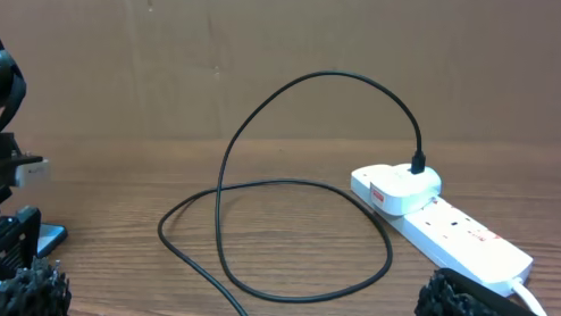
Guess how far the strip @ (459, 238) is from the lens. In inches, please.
14.0
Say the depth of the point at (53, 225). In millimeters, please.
412
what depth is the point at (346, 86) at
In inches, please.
23.4
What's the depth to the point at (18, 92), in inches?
11.4
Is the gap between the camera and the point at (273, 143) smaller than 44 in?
yes
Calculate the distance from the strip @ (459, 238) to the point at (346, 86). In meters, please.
0.310
